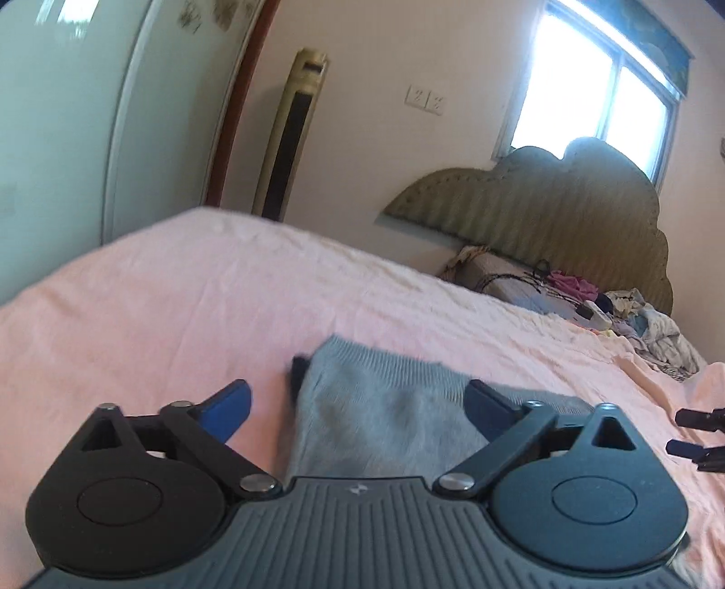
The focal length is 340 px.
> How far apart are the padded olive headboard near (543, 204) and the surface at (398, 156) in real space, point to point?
682 millimeters.
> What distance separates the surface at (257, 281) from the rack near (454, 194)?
Not in the image.
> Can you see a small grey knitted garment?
Yes.
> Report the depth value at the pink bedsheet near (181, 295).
326 millimeters.
